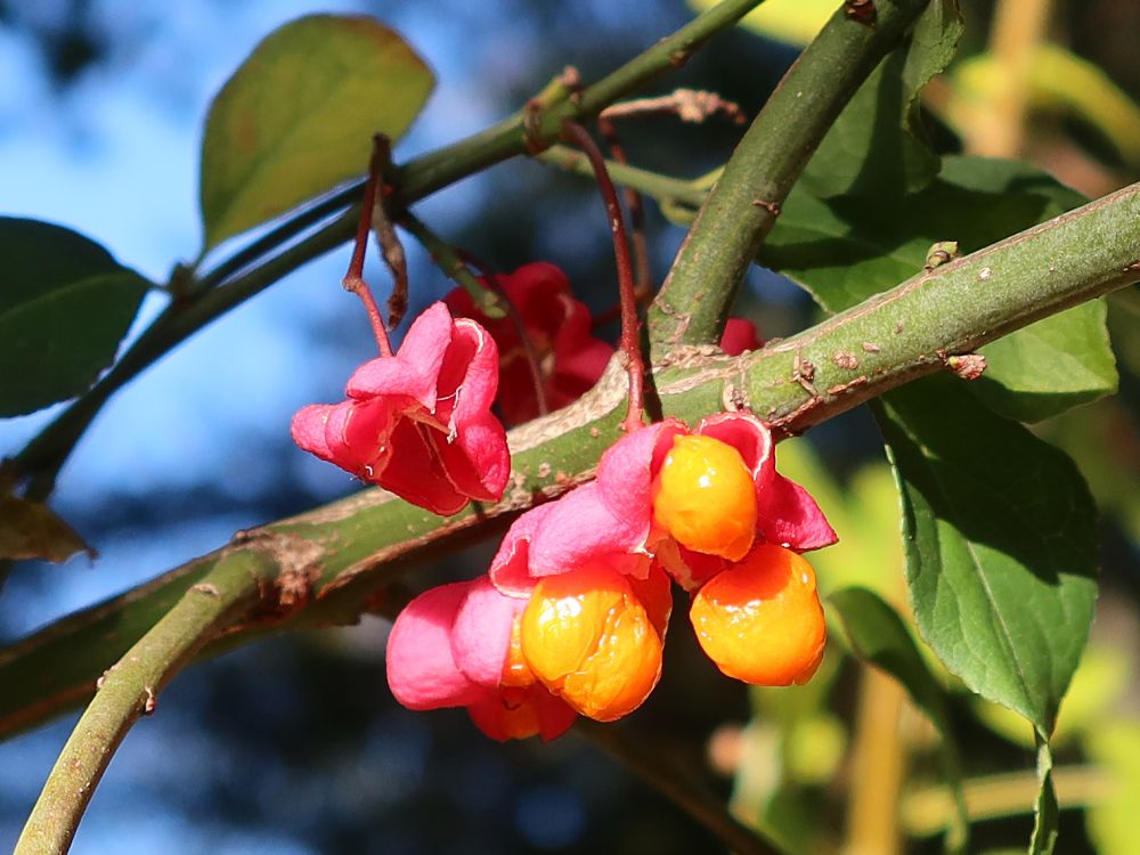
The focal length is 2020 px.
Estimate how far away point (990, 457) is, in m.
0.109
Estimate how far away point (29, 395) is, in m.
0.110
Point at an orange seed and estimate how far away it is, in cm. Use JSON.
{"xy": [592, 641], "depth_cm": 9.1}
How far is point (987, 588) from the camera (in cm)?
10.9
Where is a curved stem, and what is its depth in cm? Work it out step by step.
Position in the image: (361, 249)
Opposite edges: (375, 137), (380, 353)
Apparent size = √((380 − 375)² + (353 − 137)²) = 216 px
Real size ≈ 1.1 cm
Depth = focal length × real size / apparent size = 2020 × 1.1 / 216 = 10.3 cm
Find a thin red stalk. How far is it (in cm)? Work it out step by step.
Position in the image: (624, 275)
Opposite edges: (576, 122), (642, 423)
Apparent size = √((642 − 576)² + (423 − 122)²) = 308 px
Real size ≈ 1.5 cm
Depth = focal length × real size / apparent size = 2020 × 1.5 / 308 = 9.8 cm
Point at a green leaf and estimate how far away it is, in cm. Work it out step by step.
Position in the image: (993, 547)
Opposite edges: (935, 380), (1051, 729)
Apparent size = √((1051 − 935)² + (729 − 380)²) = 368 px
Real size ≈ 2.0 cm
Depth = focal length × real size / apparent size = 2020 × 2.0 / 368 = 11.0 cm
